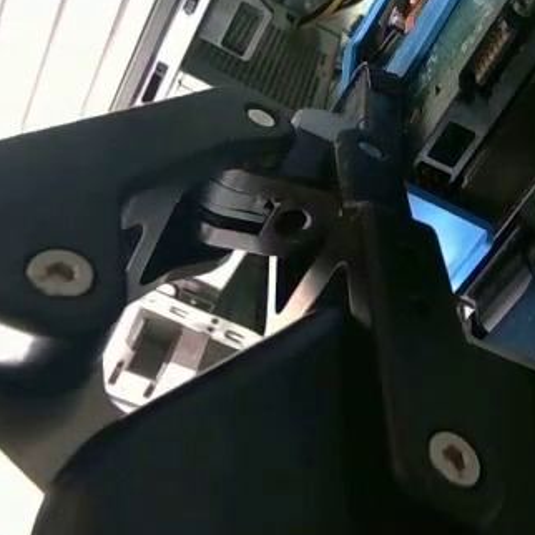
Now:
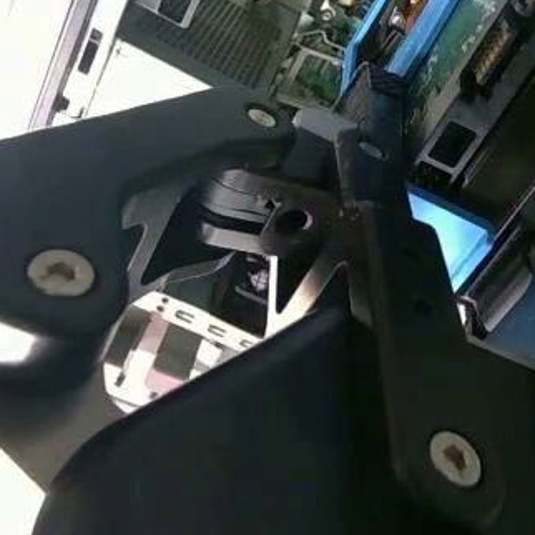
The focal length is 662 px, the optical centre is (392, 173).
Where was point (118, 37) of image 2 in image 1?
[182, 69]
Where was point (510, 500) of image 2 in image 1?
on the gripper
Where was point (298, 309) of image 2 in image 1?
on the gripper
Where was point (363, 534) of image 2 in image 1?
on the gripper
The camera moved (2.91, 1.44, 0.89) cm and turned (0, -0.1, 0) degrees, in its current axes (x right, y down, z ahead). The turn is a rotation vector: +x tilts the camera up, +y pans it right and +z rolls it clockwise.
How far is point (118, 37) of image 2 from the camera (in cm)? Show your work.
In image 1: (182, 69)
Lens distortion: small
Corrected for the turn = (182, 69) rotated by (0, 0.1, 0) degrees = (183, 69)
Disparity in x = 183 - 118 = 65 px
Pixels from centre = 183 - 392 = -209 px
Depth = (focal length * move right - pixels from centre * move ahead) / disparity = (662 * 2.91 - (-209) * 0.89) / 65 = (1926.42 - (-186.01)) / 65 = 2112.43 / 65 = 32.5 cm
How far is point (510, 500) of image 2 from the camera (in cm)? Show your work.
In image 1: it moves with the camera, so can't triangulate
Depth by eye ≈ 6.9 cm
